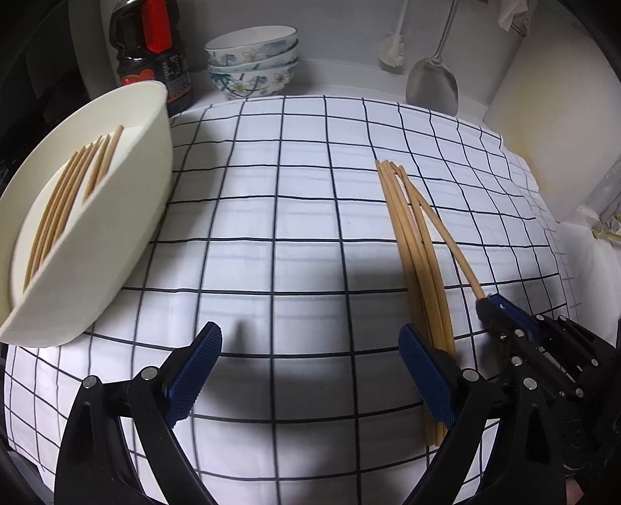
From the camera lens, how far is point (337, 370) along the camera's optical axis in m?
0.128

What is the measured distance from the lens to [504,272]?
17.1 cm

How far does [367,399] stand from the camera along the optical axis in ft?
0.394

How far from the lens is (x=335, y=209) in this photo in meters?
0.182

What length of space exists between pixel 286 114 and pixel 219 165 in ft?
0.313

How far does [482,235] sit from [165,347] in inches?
10.87

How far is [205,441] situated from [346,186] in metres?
0.213

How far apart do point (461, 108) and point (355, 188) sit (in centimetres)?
38.7

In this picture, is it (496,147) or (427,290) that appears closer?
(427,290)

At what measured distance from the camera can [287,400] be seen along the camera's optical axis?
11.7 centimetres

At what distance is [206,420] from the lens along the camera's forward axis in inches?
4.11

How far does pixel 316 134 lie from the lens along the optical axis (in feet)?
0.735

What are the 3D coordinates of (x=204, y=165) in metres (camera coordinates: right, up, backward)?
(-0.100, 0.089, -0.196)

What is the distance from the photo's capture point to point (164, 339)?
12.4 centimetres

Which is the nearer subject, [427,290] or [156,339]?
[156,339]

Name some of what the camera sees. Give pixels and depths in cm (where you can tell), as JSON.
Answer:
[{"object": "chopstick", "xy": [446, 232], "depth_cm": 18.1}, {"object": "brush", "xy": [392, 46]}, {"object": "metal spatula", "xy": [431, 85], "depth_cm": 23.5}, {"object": "white oval dish", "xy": [128, 217], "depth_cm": 10.9}, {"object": "dark sauce bottle", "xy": [151, 54]}, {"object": "checked cloth", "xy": [271, 217], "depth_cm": 17.3}]

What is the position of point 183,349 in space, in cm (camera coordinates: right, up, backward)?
(-5.2, -3.7, -8.3)

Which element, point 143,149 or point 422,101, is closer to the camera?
point 143,149
